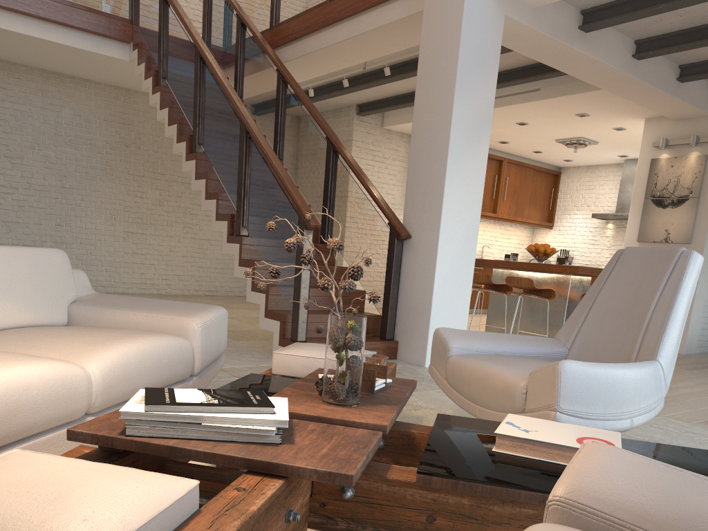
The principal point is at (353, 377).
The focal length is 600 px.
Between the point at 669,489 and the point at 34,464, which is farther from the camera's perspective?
the point at 34,464

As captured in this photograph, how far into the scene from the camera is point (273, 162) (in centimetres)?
470

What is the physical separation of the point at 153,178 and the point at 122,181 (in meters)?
0.47

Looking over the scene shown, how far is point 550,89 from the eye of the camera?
23.0 feet

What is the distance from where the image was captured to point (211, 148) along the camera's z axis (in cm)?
562

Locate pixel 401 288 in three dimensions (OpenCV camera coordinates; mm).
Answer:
(398, -750, 5070)

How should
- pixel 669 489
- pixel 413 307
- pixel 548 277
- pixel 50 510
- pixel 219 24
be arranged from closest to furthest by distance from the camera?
pixel 50 510 → pixel 669 489 → pixel 413 307 → pixel 548 277 → pixel 219 24

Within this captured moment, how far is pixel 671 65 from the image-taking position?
6.15 metres

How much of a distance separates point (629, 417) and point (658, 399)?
26 centimetres

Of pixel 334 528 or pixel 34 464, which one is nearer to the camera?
pixel 34 464

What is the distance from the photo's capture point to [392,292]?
16.6ft

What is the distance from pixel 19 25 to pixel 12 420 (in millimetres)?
6574

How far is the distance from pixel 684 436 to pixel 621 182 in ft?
27.1

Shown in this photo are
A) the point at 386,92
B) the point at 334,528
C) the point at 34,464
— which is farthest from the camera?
the point at 386,92

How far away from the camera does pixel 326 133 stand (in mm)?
5609

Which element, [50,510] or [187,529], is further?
[187,529]

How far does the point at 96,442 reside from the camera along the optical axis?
55.5 inches

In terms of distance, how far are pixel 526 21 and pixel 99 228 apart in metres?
6.36

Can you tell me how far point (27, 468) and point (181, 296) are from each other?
863 cm

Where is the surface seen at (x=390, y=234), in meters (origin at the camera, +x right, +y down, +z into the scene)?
(0.30, -1.19, 5.00)

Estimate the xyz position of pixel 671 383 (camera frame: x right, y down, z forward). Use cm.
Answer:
(271, 5, 514)

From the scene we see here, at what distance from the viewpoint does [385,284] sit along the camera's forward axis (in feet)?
16.7

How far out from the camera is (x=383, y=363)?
2.22 metres
